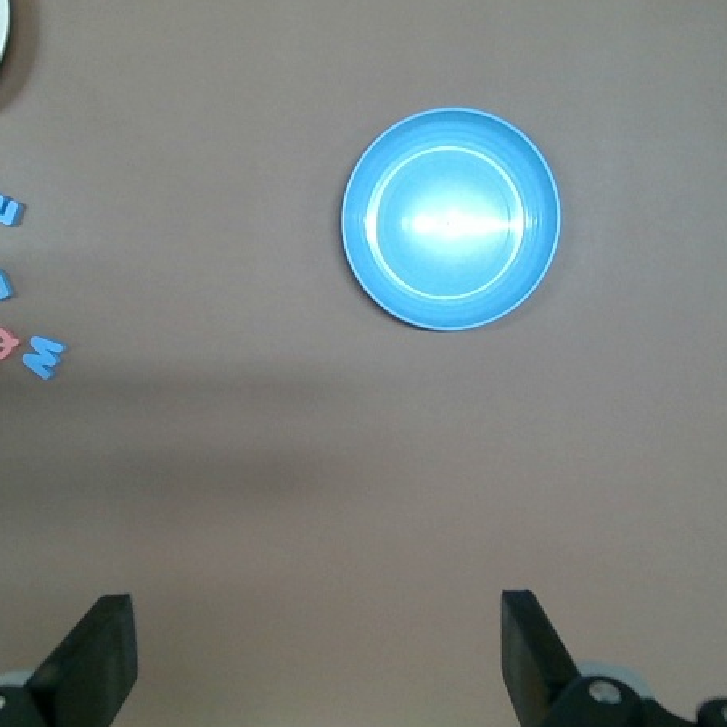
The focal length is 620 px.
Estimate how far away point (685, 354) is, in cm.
59.7
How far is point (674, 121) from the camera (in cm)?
56.9
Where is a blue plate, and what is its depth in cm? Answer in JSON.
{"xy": [451, 206], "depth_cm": 57.8}
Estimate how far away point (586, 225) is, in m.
0.58
